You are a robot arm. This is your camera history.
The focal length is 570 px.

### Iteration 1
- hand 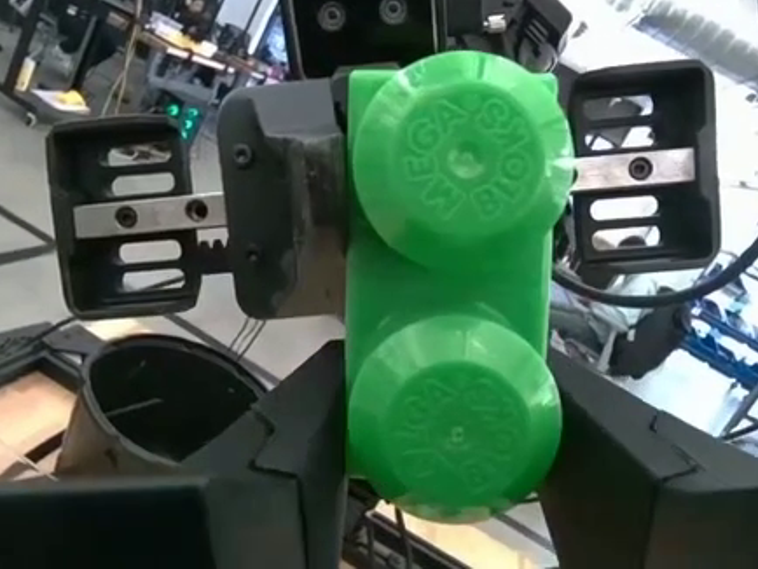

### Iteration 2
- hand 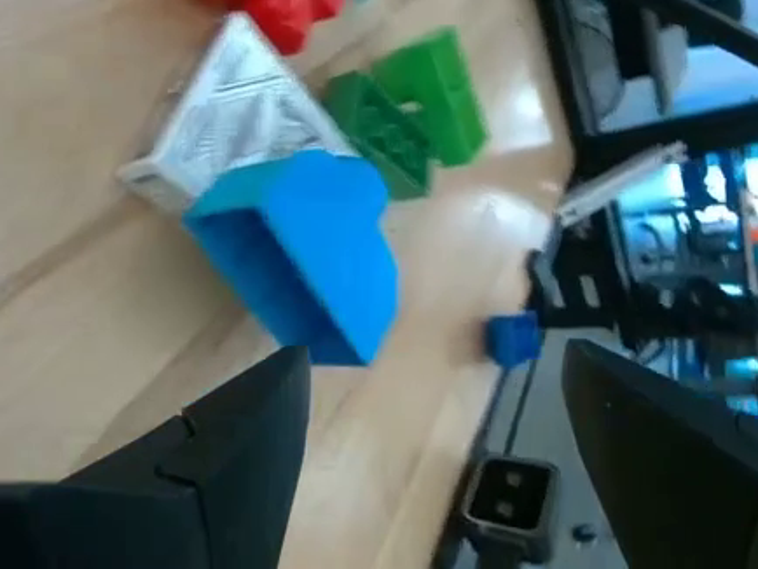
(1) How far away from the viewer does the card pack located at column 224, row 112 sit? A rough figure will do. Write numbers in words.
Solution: one hundred seventy-four millimetres
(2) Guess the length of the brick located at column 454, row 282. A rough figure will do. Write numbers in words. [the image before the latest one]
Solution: sixty-one millimetres
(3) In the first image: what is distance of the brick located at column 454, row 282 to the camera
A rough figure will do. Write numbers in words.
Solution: eighty-one millimetres
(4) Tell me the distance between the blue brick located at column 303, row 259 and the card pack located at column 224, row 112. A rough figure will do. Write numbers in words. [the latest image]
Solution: fifty-nine millimetres
